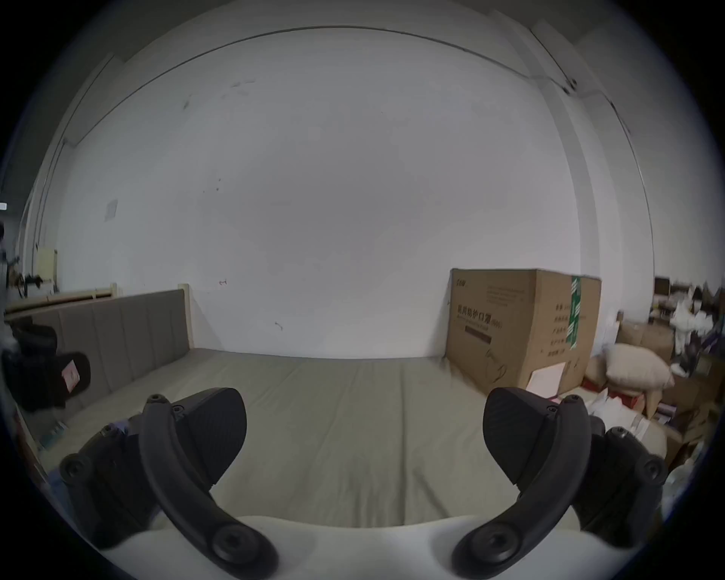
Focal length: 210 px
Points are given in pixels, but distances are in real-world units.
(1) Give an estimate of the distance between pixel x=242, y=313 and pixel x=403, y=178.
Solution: 113.7 cm
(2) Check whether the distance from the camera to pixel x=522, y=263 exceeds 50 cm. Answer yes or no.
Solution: yes
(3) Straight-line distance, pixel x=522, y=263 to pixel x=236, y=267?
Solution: 173.6 cm
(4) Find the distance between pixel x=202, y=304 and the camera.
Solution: 100.9 cm
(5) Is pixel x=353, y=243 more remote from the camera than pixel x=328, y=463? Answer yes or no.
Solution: yes
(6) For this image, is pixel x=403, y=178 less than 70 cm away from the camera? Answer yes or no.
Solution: no
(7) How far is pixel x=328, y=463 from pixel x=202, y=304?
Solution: 108.8 cm
